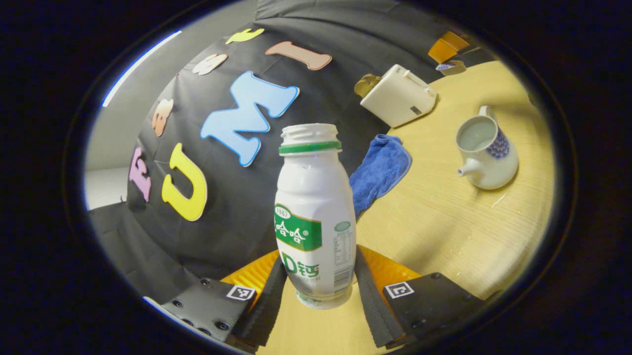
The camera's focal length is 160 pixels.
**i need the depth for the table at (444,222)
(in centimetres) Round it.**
Roughly 15 centimetres.

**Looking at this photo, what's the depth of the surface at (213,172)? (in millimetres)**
Roughly 549 millimetres.

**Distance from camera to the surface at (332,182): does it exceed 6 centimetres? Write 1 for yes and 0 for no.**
1

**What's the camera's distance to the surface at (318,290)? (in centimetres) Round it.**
Roughly 10 centimetres.

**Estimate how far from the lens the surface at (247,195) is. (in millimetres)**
Roughly 570 millimetres.

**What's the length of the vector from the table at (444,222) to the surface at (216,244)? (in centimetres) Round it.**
Roughly 87 centimetres.

